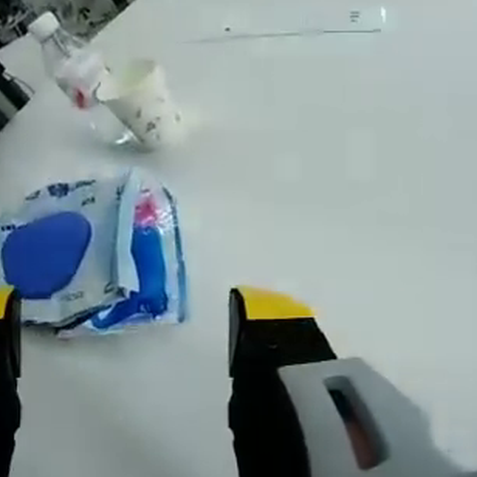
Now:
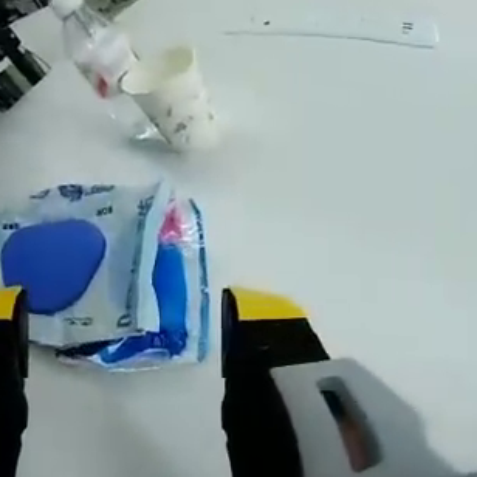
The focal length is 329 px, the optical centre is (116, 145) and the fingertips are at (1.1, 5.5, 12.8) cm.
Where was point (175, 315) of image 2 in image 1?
[156, 283]
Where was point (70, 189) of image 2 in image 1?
[58, 188]
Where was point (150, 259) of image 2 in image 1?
[128, 233]
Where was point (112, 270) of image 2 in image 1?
[98, 251]
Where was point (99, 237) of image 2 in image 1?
[85, 224]
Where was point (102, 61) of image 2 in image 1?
[78, 74]
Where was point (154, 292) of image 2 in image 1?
[133, 260]
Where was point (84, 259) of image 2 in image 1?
[73, 245]
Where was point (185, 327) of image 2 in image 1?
[165, 292]
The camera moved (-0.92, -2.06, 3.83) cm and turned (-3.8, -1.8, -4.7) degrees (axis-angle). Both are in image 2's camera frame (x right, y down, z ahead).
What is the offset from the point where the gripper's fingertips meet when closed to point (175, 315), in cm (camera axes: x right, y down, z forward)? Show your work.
Match in image 1: (156, 283)
Lens distortion: too large to triangulate
Estimated depth ≈ 18.5 cm
Right of the camera ≈ 3.7 cm
Down from the camera ≈ 10.7 cm
From the fingertips = (right, down, depth) − fingertips = (3.7, 10.7, 18.5) − (1.1, 5.5, 12.8) = (2.6, 5.2, 5.7) cm
Between the fingers? no
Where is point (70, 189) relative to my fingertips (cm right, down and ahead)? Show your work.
Match in image 1: (58, 188)
Lens distortion: small
Corrected for the turn = (58, 188) rotated by (3.8, 1.8, 4.7) degrees = (67, 161)
Disparity in y = 161 − 189 = -28 px
Pixels from centre = 161 − 145 = 16 px
Depth = (focal length × move down − pixels from centre × move ahead) ÷ disparity = (329 × (-2.06) − 16 × 3.83) ÷ (-28) = (-677.74 − 61.28) ÷ (-28) = -739.02 ÷ (-28) = 26.4 cm
Right of the camera = (x − centre x) × depth ÷ focal length = (70 − 116) × 26.4 ÷ 329 = -3.7 cm
Down from the camera = (y − centre y) × depth ÷ focal length = (189 − 145) × 26.4 ÷ 329 = 3.5 cm
From the fingertips = (right, down, depth) − fingertips = (-3.7, 3.5, 26.4) − (1.1, 5.5, 12.8) = (-4.8, -2.0, 13.6) cm
Between the fingers? no
